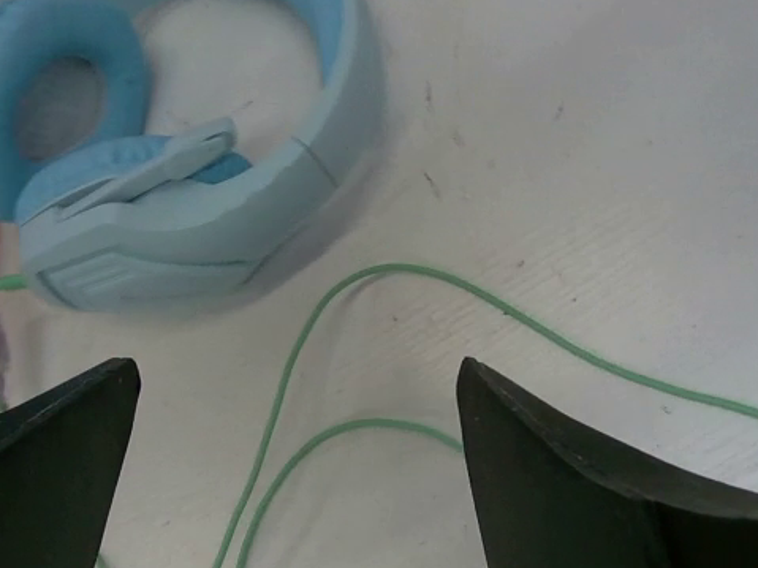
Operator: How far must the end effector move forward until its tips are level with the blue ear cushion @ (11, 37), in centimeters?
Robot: 17.2
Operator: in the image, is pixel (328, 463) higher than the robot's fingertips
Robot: no
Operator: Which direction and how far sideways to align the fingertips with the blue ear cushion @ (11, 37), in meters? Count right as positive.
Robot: -0.128
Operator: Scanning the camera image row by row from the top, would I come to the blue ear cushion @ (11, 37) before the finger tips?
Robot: yes
